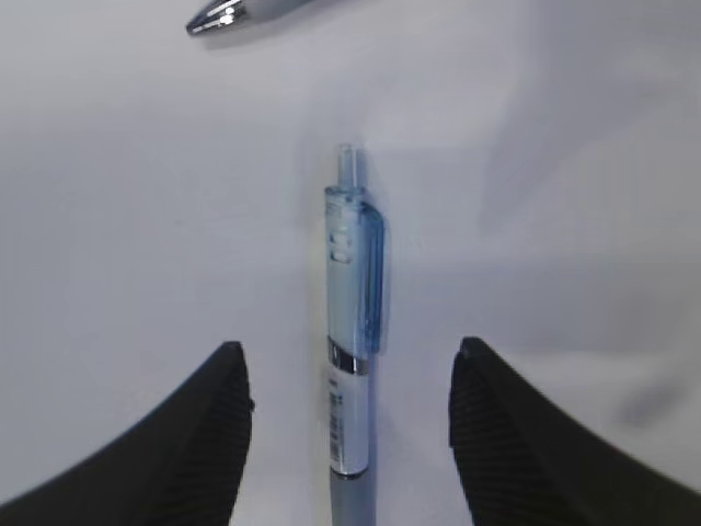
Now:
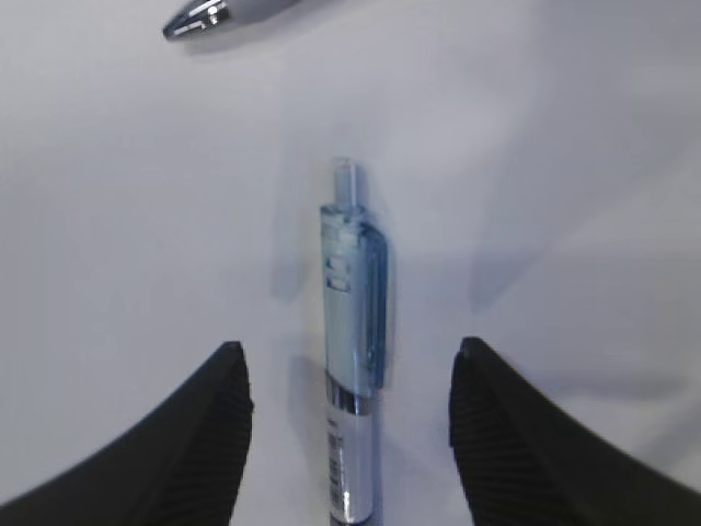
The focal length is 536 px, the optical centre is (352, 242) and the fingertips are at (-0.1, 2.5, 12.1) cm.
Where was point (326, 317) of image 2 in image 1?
[329, 287]
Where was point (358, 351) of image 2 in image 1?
[357, 317]
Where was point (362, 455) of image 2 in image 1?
[359, 412]
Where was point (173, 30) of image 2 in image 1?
[193, 28]
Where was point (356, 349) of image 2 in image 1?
[355, 315]
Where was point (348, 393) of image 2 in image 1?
[348, 355]
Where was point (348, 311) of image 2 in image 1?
[349, 281]
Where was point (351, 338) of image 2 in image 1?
[350, 305]
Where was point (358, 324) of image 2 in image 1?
[358, 293]
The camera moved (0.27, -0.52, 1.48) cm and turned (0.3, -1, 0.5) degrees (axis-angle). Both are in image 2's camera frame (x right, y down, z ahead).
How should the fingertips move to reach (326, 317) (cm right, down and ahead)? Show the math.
Same point in image 1: (329, 287)
Lens distortion: small
Without the rotation = (329, 287) rotated by (-0.3, 1, -0.5) degrees = (339, 290)
Parallax in y = 290 - 317 = -27 px
Pixels from centre = 290 - 242 = 48 px
Depth = (focal length · move down - pixels from centre · move ahead) / parallax = (536 · (-0.52) - 48 · 1.48) / (-27) = (-278.72 - 71.04) / (-27) = -349.76 / (-27) = 13.0 cm
Right of the camera = (x - centre x) · depth / focal length = (326 - 352) · 13.0 / 536 = -0.6 cm
Down from the camera = (y - centre y) · depth / focal length = (317 - 242) · 13.0 / 536 = 1.8 cm
From the fingertips = (right, down, depth) - fingertips = (-0.6, 1.8, 13.0) - (-0.1, 2.5, 12.1) = (-0.5, -0.7, 0.9) cm
Between the fingers? maybe
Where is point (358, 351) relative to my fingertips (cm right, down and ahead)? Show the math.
Same point in image 1: (357, 317)
Lens distortion: small
Without the rotation = (357, 317) rotated by (-0.3, 1, -0.5) degrees = (367, 320)
Parallax in y = 320 - 351 = -31 px
Pixels from centre = 320 - 242 = 78 px
Depth = (focal length · move down - pixels from centre · move ahead) / parallax = (536 · (-0.52) - 78 · 1.48) / (-31) = (-278.72 - 115.44) / (-31) = -394.16 / (-31) = 12.7 cm
Right of the camera = (x - centre x) · depth / focal length = (358 - 352) · 12.7 / 536 = 0.1 cm
Down from the camera = (y - centre y) · depth / focal length = (351 - 242) · 12.7 / 536 = 2.6 cm
From the fingertips = (right, down, depth) - fingertips = (0.1, 2.6, 12.7) - (-0.1, 2.5, 12.1) = (0.2, 0.1, 0.6) cm
Between the fingers? maybe
